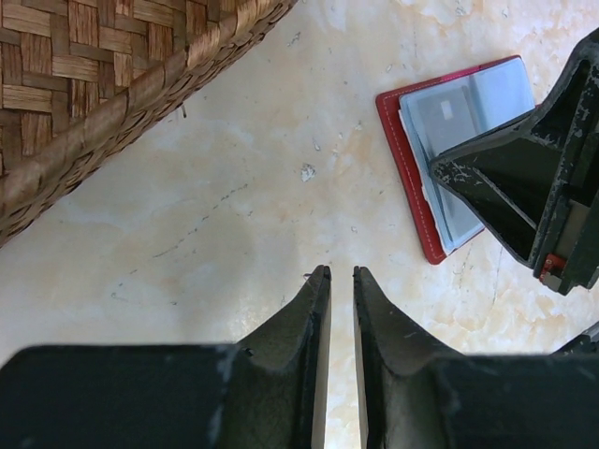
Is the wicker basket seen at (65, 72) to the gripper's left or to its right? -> Left
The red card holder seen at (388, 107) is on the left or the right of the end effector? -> Right
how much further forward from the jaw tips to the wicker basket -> 47 mm
